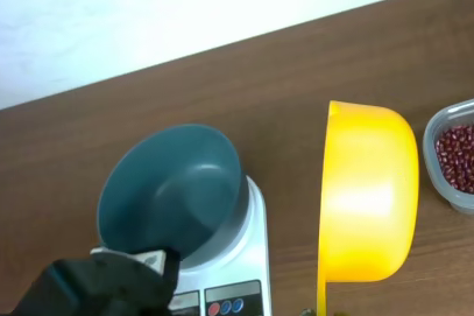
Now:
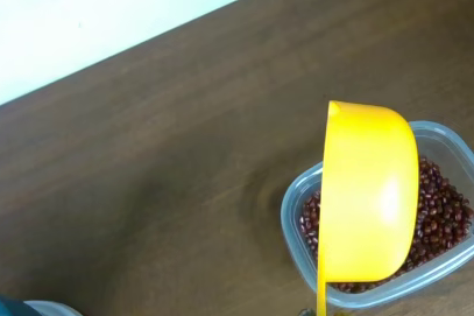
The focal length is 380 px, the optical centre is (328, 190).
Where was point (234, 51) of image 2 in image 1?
[403, 29]
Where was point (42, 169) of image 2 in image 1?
[247, 89]
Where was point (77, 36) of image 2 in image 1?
[293, 1]
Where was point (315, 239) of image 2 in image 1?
[444, 159]
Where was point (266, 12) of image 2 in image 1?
[435, 3]
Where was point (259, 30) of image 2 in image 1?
[426, 16]
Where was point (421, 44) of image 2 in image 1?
out of view
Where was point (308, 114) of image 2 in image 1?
[453, 82]
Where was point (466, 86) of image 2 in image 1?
out of view
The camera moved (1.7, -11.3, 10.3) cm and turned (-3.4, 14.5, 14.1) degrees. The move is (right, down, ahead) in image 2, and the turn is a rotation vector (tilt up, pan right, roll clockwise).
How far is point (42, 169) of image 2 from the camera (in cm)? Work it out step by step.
In image 1: (247, 89)
Lens distortion: small
With the camera's turn undone = (247, 89) rotated by (3.4, -14.5, -14.1) degrees = (108, 91)
Parallax in y = 91 − 169 = -78 px
Pixels from centre = 91 − 190 = -99 px
Depth = (focal length × move down − pixels from centre × move ahead) ÷ parallax = (380 × (-11.3) − (-99) × 10.3) ÷ (-78) = (-4294 − (-1019.7)) ÷ (-78) = -3274.3 ÷ (-78) = 42.0 cm
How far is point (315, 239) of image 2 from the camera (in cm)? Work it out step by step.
In image 1: (444, 159)
Lens distortion: small
With the camera's turn undone = (444, 159) rotated by (3.4, -14.5, -14.1) degrees = (333, 123)
Parallax in y = 123 − 239 = -116 px
Pixels from centre = 123 − 190 = -67 px
Depth = (focal length × move down − pixels from centre × move ahead) ÷ parallax = (380 × (-11.3) − (-67) × 10.3) ÷ (-116) = (-4294 − (-690.1)) ÷ (-116) = -3603.9 ÷ (-116) = 31.1 cm
